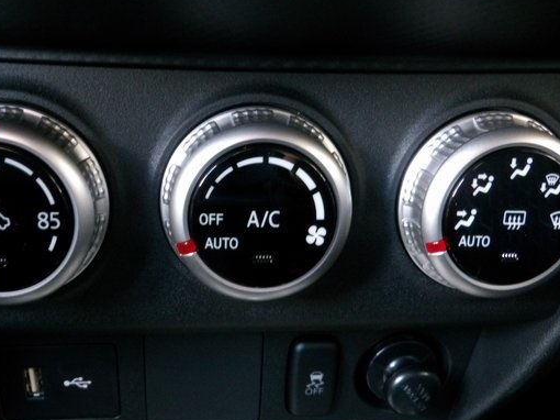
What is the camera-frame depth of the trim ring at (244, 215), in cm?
20.6
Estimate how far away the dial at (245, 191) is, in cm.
20.6
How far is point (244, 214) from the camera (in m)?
0.20
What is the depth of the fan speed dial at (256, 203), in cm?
20.6
